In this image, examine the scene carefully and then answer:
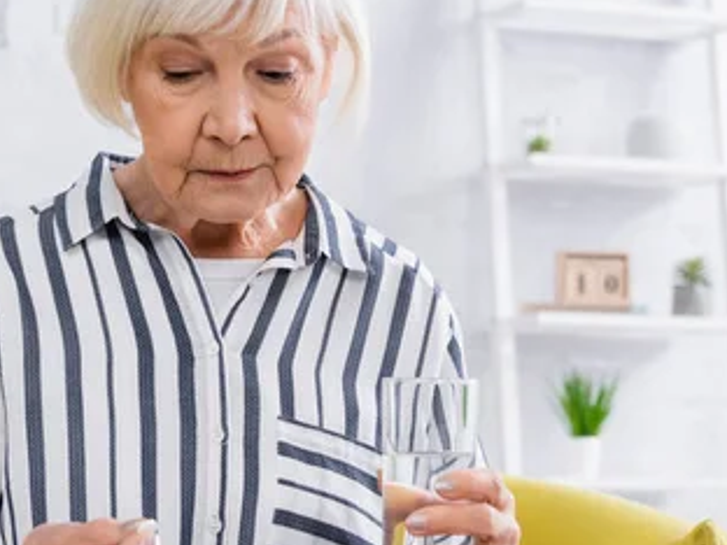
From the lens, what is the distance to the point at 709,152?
3.65 metres

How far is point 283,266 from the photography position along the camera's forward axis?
1.53 metres

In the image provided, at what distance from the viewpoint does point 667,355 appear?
3.60 m

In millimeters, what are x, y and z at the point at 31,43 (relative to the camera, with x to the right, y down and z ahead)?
(-591, -408, 3221)

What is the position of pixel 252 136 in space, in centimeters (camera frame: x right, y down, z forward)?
(-9, -11, 143)

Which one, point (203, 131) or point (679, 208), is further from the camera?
point (679, 208)

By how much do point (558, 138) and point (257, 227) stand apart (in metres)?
2.02

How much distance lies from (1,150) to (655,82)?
1.32 metres

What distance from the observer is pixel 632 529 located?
5.09ft

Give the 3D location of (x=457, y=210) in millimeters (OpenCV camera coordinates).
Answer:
(184, -120, 3477)

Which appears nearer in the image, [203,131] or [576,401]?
[203,131]

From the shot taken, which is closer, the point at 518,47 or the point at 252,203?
the point at 252,203

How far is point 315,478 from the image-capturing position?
1475mm

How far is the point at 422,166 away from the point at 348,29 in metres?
1.97

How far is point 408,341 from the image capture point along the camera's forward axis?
1.57 metres

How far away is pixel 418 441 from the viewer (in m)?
1.22

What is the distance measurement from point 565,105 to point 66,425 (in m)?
2.28

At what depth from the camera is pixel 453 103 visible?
11.5ft

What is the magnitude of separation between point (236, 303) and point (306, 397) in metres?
0.10

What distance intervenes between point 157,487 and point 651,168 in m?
2.14

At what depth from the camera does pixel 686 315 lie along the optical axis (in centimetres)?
348
